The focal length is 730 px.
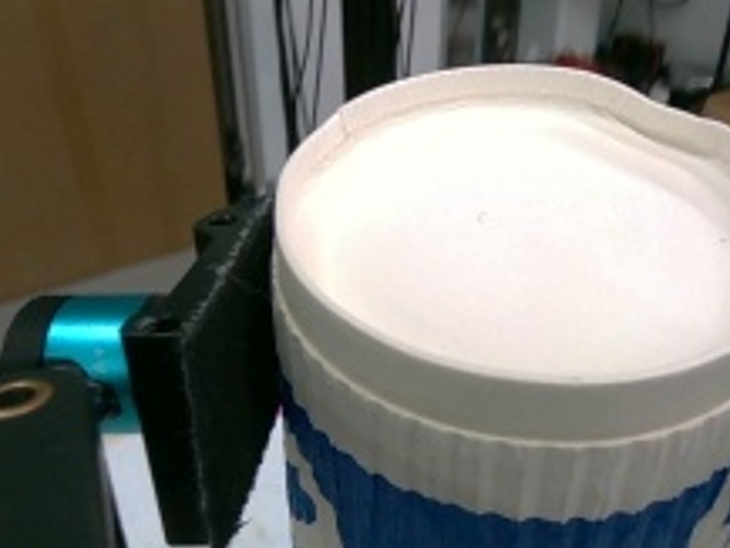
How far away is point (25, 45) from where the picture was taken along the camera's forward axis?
1.768 m

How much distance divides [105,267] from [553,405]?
2.169 m

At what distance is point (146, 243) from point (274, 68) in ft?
1.984

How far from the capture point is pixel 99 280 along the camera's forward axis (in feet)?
6.909

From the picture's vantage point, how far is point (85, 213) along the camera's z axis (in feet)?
6.613

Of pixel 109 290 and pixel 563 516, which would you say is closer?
pixel 563 516

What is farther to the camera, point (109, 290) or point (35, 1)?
point (109, 290)

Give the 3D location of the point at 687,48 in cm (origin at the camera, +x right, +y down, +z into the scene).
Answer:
(142.4, -99.6, 307.8)

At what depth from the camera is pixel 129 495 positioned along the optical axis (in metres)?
0.622

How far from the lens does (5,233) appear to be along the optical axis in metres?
1.939

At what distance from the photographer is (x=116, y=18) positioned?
1842 mm

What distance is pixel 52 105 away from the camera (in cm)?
185.5

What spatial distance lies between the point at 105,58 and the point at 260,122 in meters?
0.425

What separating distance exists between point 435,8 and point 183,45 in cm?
75.8

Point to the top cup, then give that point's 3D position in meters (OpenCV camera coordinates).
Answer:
[536,388], at (0.015, 0.010, 0.064)

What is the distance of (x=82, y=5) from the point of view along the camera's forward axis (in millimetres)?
1793

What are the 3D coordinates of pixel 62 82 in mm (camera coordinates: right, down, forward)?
(-710, -455, 1844)
